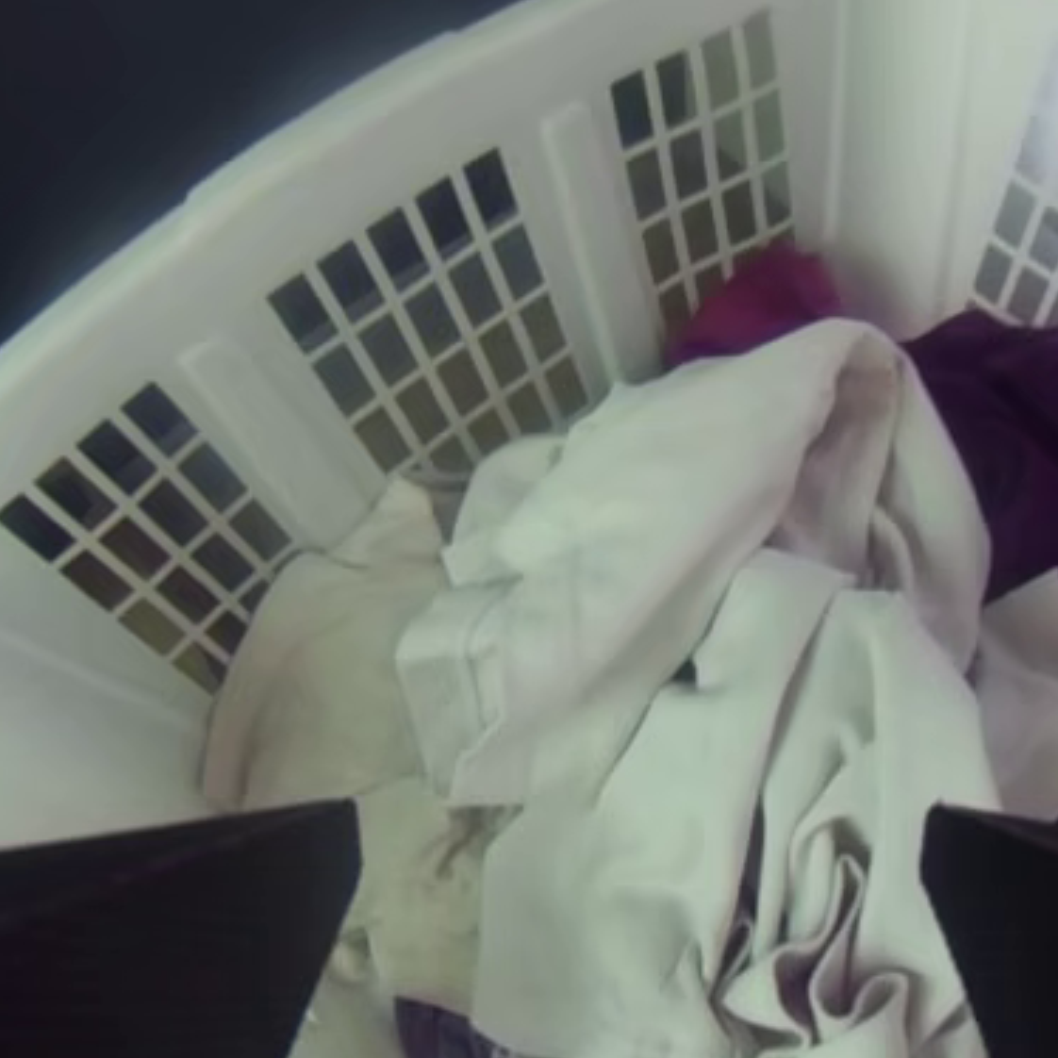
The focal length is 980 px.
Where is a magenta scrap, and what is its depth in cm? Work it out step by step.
Position in the image: (762, 301)
Opposite edges: (674, 331), (826, 269)
Size in the image = √((826 - 674)² + (331 - 269)²) = 164 px
True size ≈ 7.9 cm
Distance from the camera = focal length · true size / size in the image = 980 · 7.9 / 164 = 47.2 cm
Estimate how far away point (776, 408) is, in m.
0.32
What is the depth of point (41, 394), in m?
0.27
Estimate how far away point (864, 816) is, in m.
0.27
